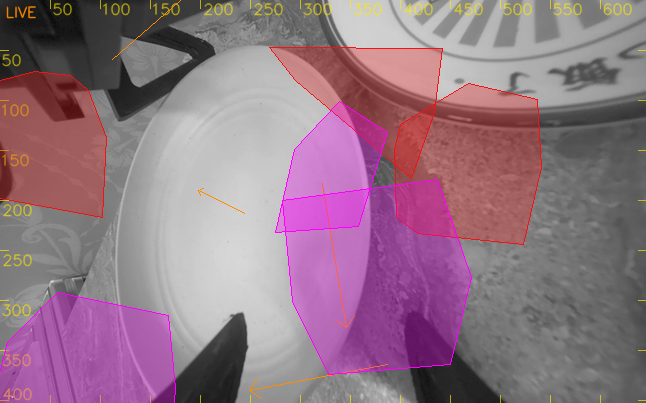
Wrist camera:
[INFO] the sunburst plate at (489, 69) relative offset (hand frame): 6.8 centimeters to the right, 9.0 centimeters up, 4.4 centimeters forward
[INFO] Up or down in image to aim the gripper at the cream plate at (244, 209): up
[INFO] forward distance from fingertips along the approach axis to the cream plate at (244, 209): 6.6 centimeters
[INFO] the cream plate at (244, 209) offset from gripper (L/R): 5.3 centimeters to the left
